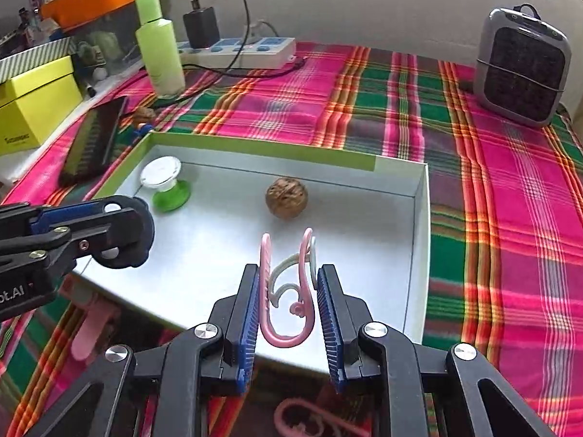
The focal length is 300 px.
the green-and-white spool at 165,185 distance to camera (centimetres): 21.8
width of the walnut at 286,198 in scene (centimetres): 3.0
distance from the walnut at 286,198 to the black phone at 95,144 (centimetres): 26.2
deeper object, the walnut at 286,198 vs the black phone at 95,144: black phone
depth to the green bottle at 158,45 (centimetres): 31.8
